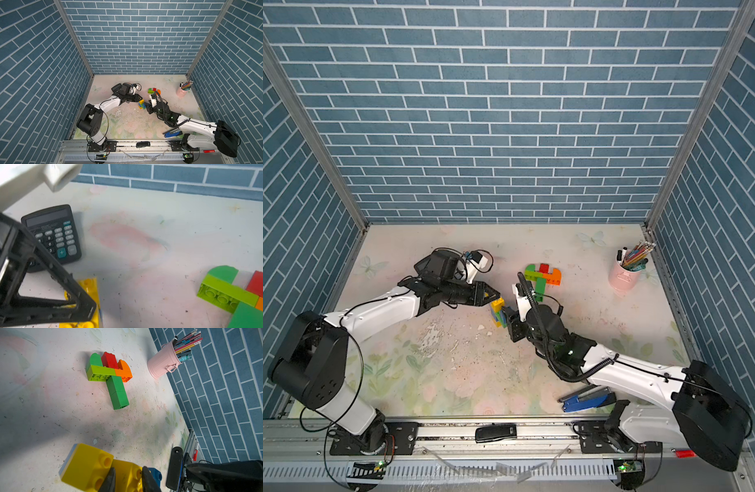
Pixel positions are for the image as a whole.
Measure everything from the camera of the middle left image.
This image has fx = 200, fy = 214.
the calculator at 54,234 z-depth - 16 in.
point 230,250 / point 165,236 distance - 4 in.
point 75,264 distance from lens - 15 in.
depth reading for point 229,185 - 21 in.
